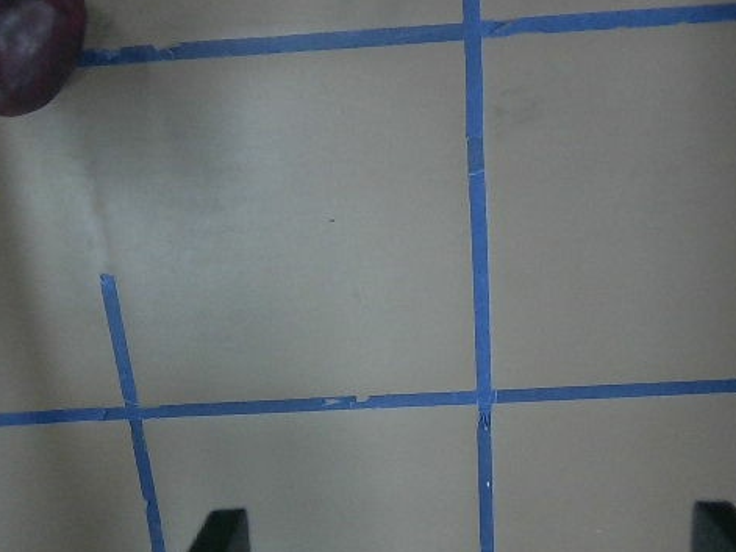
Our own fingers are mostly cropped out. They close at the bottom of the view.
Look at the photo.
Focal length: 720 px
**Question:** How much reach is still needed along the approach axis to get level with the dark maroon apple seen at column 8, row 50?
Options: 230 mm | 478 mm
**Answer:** 230 mm

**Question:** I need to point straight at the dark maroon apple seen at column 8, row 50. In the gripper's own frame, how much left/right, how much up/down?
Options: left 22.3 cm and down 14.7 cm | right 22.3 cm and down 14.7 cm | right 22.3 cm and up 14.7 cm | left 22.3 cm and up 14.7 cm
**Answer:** left 22.3 cm and up 14.7 cm

